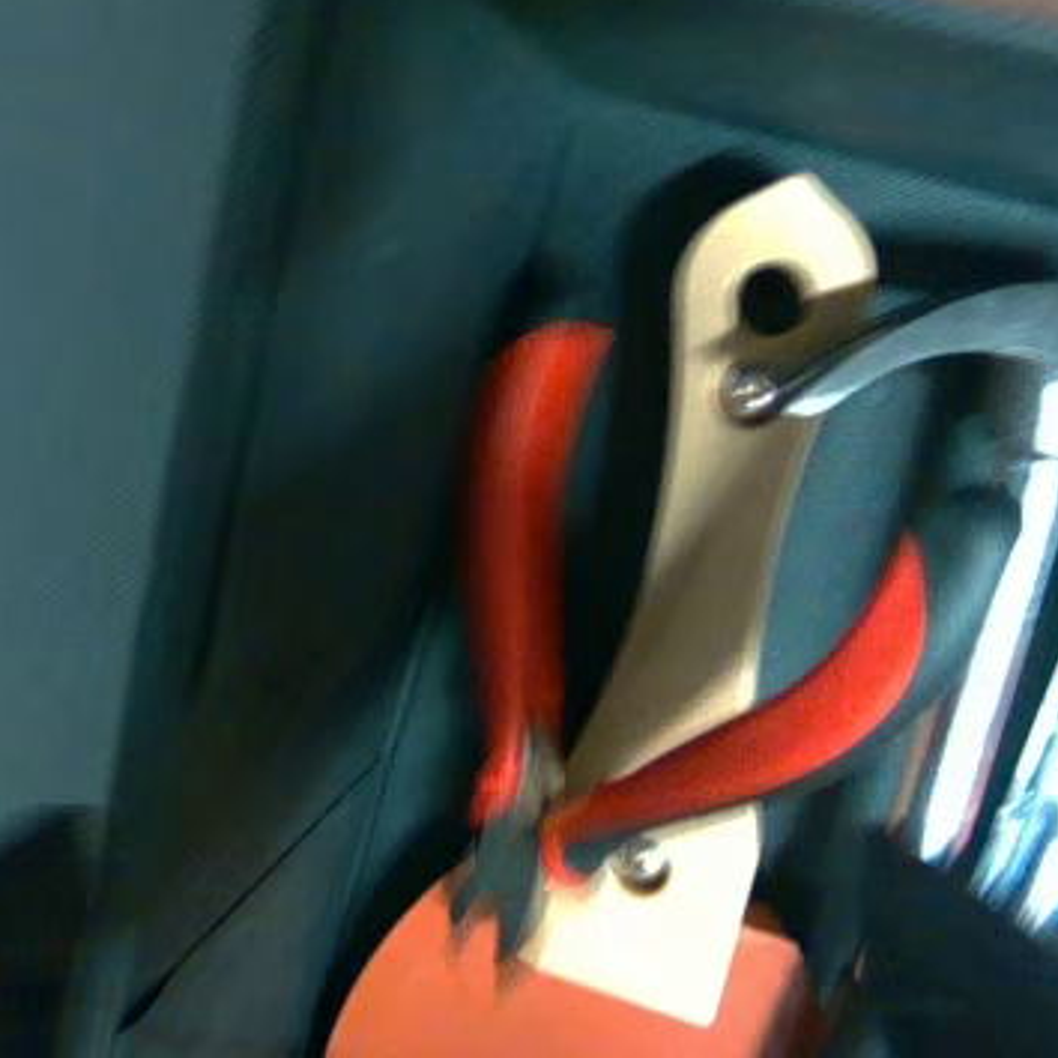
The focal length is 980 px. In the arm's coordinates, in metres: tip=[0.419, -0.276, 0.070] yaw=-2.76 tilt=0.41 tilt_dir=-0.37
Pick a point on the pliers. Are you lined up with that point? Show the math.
Pliers: pixel (763, 754)
Going straight down, the gripper lands at: (589, 668)
Gap right in the picture: about 0.027 m
Gap up in the picture: about -0.002 m
Picture right, in the arm's axes = (cos(yaw), sin(yaw)) = (cos(-2.76), sin(-2.76)) = (-0.928, -0.372)
Picture up, in the arm's axes = (-sin(yaw), cos(yaw)) = (0.372, -0.928)
Move = gap right * picture right + gap up * picture up = 0.027 * (-0.928, -0.372) + (-0.002) * (0.372, -0.928) = (-0.026, -0.008) m
New position = tip + move = (0.419, -0.276) + (-0.026, -0.008) = (0.393, -0.284) m
Distance to move = sqrt((-0.026)^2 + (-0.008)^2) = 0.027 m
Lined up (within 0.02 m)? 0.027 >= 0.02, so no
